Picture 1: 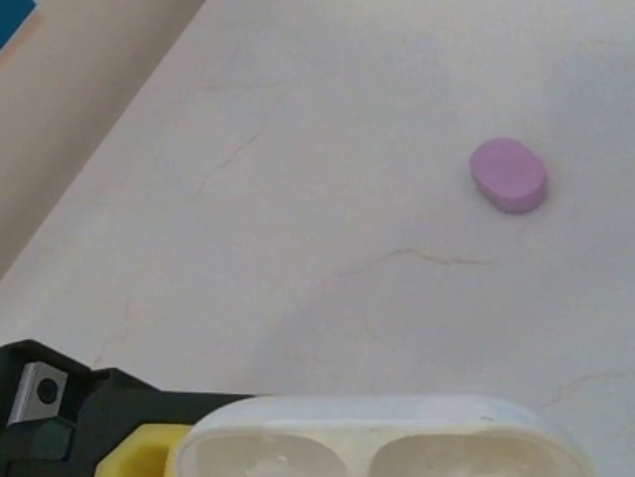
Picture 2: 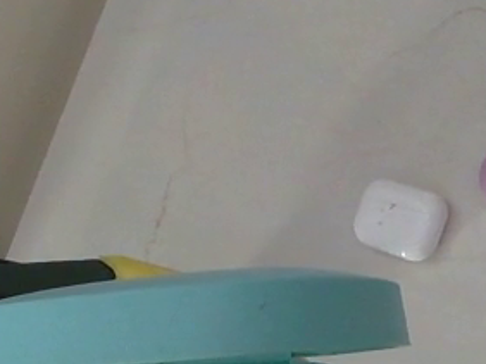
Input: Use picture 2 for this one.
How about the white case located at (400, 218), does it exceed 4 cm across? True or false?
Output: True
